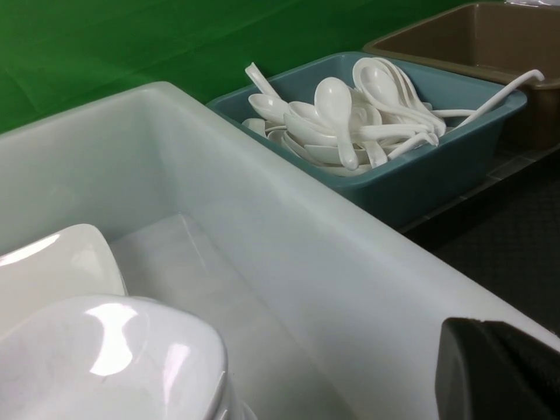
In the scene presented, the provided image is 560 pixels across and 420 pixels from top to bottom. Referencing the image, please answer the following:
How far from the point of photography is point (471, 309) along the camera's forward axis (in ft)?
0.69

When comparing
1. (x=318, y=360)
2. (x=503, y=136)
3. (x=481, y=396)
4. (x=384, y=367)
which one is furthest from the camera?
(x=503, y=136)

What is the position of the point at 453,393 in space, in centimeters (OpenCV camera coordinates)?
(3.2, 3.4, 9.8)

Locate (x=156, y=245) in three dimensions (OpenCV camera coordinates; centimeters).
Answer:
(-13.1, 3.8, 56.0)

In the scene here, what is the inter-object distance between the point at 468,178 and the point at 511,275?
12.8cm

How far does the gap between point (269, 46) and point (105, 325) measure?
1.633 feet

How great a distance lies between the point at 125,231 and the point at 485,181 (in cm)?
39.1

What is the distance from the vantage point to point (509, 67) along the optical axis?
76.5cm

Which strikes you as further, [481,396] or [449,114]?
[449,114]

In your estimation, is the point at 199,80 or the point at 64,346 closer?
the point at 64,346

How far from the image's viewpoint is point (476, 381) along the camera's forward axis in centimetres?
8.9

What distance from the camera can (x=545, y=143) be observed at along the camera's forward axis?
56.3 centimetres

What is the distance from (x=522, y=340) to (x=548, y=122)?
1.651ft

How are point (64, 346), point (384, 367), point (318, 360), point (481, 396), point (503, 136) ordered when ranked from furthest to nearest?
1. point (503, 136)
2. point (318, 360)
3. point (384, 367)
4. point (64, 346)
5. point (481, 396)

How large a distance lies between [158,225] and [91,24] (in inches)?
8.80

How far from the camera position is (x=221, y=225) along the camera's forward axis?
487 mm

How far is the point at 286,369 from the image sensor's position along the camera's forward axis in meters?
0.38

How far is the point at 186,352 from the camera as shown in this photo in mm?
223

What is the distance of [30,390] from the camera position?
24.0 cm

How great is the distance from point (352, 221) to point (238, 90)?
1.396ft

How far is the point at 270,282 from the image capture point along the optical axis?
410 millimetres

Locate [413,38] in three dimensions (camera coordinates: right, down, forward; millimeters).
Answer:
(187, -240, 742)

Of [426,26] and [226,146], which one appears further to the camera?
[426,26]
